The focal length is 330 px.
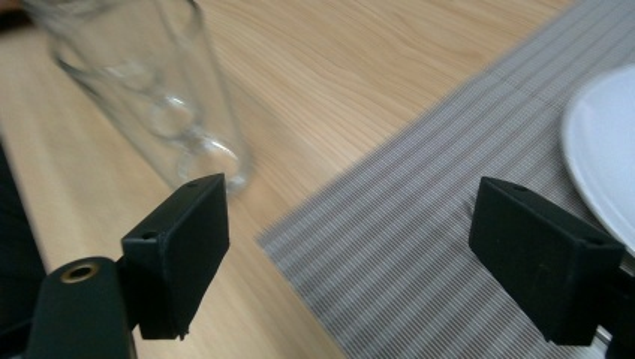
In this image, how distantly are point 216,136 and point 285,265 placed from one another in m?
0.082

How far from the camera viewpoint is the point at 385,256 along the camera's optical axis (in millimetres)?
186

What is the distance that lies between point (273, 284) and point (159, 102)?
11.0 cm

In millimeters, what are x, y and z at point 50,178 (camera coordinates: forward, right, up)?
(237, -196, 0)

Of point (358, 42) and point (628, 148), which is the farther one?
point (358, 42)

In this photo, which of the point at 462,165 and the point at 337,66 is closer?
the point at 462,165

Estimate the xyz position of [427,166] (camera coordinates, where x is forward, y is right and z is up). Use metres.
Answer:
(0.219, 0.074, 0.008)

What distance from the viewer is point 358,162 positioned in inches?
8.86

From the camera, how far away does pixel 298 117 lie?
254 mm

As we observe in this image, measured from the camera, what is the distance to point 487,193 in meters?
0.090

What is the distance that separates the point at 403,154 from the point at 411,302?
99 mm

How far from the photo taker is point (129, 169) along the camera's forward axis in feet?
0.777

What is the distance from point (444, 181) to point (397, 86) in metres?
0.096

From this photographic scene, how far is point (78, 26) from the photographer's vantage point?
15.5 centimetres

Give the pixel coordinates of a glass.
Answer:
(150, 96)

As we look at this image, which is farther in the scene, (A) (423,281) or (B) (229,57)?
(B) (229,57)

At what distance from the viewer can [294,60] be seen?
294 millimetres

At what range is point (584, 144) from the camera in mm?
206
